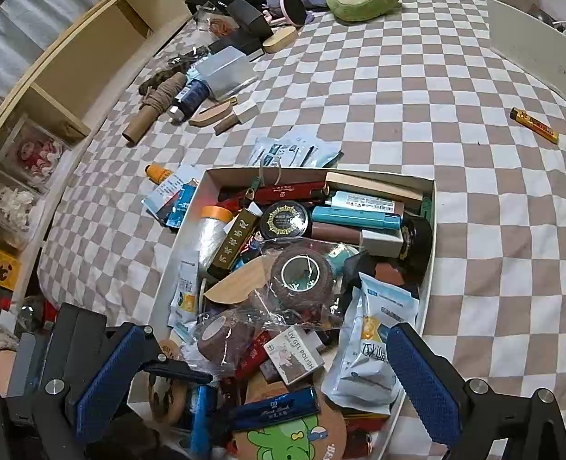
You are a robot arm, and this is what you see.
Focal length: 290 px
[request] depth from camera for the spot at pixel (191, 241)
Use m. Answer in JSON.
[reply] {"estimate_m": 0.327}
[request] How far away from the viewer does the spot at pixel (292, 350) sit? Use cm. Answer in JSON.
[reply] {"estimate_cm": 20.3}
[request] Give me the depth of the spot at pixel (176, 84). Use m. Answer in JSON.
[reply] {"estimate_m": 0.565}
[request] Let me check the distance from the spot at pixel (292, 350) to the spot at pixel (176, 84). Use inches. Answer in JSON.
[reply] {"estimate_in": 24.2}
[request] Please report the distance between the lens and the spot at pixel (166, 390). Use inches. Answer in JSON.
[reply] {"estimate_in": 9.3}
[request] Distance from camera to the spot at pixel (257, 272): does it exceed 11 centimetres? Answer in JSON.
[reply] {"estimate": true}
